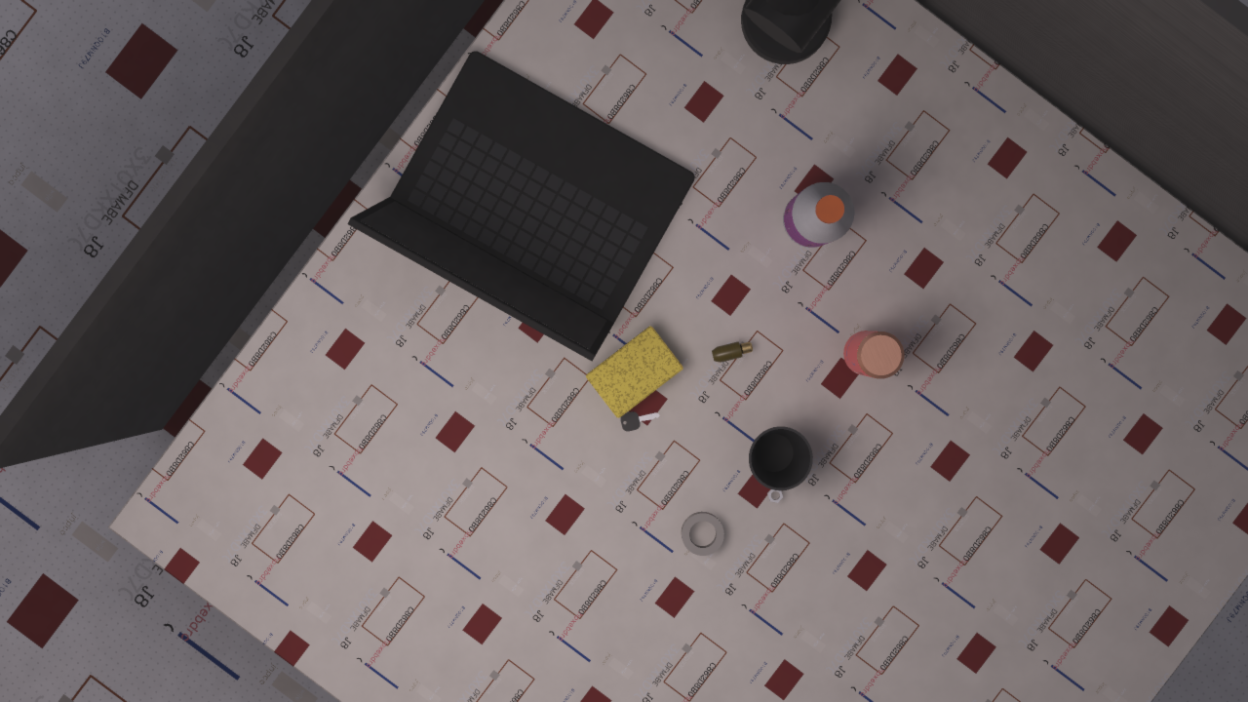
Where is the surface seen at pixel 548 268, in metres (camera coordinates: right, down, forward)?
(-0.089, -0.097, 2.171)

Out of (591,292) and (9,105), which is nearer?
(591,292)

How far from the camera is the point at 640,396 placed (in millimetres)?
2148

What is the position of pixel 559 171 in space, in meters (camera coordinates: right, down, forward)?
(-0.076, -0.212, 2.170)

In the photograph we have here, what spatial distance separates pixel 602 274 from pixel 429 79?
845 mm

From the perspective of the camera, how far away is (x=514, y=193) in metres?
2.169

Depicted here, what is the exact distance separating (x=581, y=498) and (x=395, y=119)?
3.089 ft

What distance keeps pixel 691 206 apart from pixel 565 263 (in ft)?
0.539

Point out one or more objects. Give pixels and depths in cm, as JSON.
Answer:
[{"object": "plug", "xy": [730, 351], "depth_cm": 216.6}]

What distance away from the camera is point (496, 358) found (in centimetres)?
218.6

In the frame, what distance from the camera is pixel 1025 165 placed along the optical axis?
2.182m

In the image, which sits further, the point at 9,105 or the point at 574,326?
the point at 9,105

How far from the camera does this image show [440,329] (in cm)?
218.5

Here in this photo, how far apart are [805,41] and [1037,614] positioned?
737 mm

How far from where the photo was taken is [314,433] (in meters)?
2.187

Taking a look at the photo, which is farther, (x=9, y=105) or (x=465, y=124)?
(x=9, y=105)

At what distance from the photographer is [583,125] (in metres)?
2.169

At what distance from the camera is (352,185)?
2.897 metres
